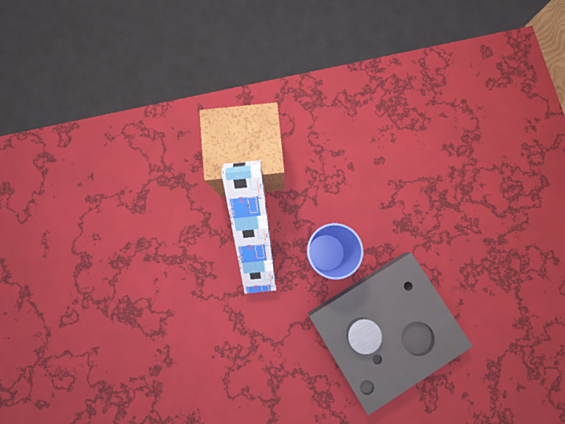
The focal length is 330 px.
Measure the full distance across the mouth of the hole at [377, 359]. About 1.5 cm
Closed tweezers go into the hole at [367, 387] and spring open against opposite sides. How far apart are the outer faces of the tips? About 2.2 cm
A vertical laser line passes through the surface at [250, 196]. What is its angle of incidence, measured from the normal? About 39°
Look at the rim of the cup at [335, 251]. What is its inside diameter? About 7.4 cm
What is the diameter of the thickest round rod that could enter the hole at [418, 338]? About 5.3 cm
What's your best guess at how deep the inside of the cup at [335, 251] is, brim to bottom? About 10.8 cm
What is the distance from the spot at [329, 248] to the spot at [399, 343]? About 18.6 cm
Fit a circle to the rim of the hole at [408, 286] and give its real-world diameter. About 1.5 cm
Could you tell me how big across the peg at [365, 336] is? About 5.2 cm
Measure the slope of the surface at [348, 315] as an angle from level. About 0°
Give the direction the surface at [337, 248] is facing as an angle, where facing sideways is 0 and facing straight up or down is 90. About 89°
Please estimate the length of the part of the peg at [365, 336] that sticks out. About 1.8 cm
